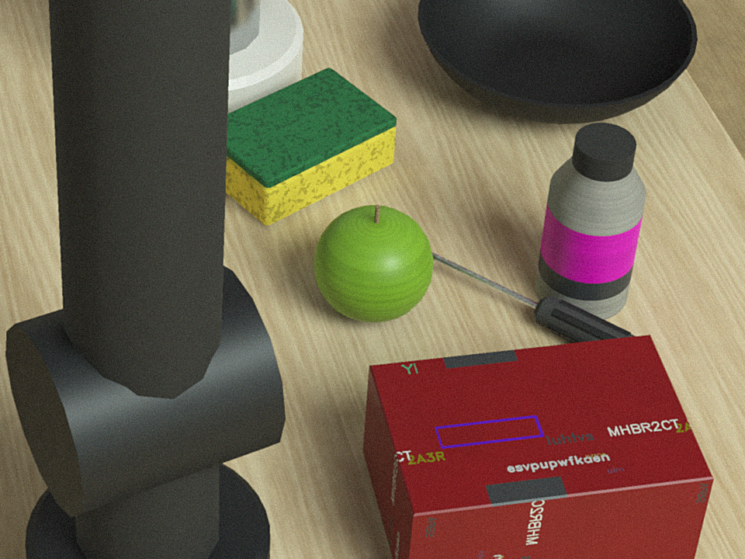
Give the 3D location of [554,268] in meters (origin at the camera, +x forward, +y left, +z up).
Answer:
(1.036, -0.091, 0.006)

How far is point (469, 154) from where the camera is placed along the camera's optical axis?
114.5 centimetres

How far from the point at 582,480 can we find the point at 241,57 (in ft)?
1.203

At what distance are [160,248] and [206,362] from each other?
0.244 ft

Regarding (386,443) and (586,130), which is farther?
(586,130)

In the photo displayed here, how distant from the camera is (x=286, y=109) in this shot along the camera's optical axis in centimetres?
111.4

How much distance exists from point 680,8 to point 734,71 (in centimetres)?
107.4

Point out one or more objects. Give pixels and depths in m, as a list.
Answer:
- sponge [305,144]: 1.092 m
- bowl [560,53]: 1.214 m

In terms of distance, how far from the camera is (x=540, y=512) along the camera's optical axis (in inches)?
34.88

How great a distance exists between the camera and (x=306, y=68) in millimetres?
1196

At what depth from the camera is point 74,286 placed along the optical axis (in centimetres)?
76.2

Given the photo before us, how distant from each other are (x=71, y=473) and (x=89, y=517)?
0.194 feet

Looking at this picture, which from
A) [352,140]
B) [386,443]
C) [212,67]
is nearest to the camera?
[212,67]

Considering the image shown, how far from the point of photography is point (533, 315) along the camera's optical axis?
1.051 m

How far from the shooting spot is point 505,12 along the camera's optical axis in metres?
1.229

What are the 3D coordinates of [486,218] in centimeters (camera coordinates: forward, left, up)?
(110.6, -6.1, 3.3)

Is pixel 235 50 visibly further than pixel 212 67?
Yes

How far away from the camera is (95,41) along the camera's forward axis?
0.673 metres
